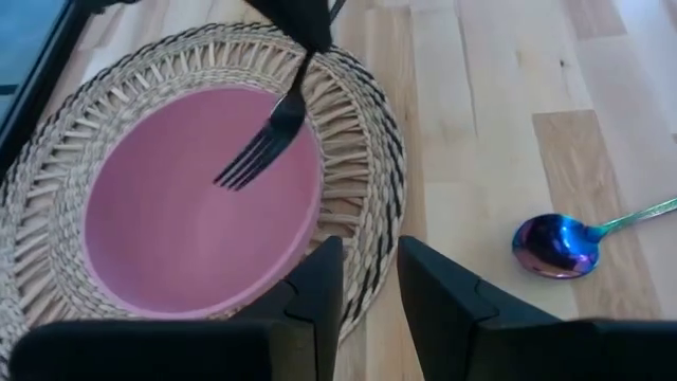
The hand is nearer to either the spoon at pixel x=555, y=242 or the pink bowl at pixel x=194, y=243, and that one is the spoon.
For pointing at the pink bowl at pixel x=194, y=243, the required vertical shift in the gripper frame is down.
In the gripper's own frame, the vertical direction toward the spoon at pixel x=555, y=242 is down.
